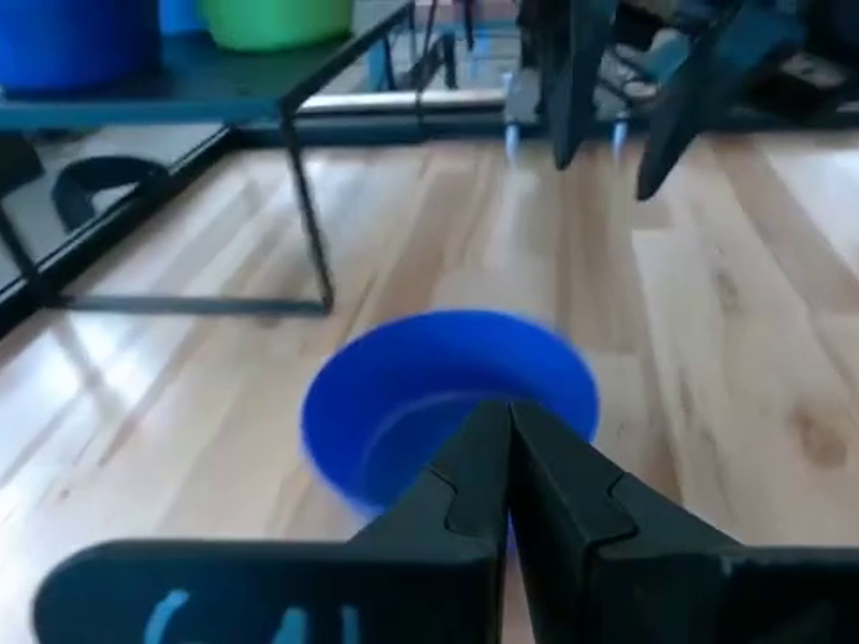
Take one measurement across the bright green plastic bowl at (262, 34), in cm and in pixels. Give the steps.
True size ≈ 8.9 cm
Edge pixels: (208, 25), (349, 25)
Apparent size = 349 − 208 = 141 px
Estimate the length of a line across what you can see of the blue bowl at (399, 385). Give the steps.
True size ≈ 11.4 cm
Edge pixels: (304, 445), (573, 352)
Apparent size = √((573 − 304)² + (445 − 352)²) = 285 px
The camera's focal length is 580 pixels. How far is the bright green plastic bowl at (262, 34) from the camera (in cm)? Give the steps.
Depth = focal length × true size / apparent size = 580 × 8.9 / 141 = 36.6 cm
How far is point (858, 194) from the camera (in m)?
0.45
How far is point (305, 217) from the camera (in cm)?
32.9
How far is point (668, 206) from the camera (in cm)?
45.6
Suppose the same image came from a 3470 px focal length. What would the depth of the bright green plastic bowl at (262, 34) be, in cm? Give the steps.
Depth = focal length × true size / apparent size = 3470 × 8.9 / 141 = 219.0 cm
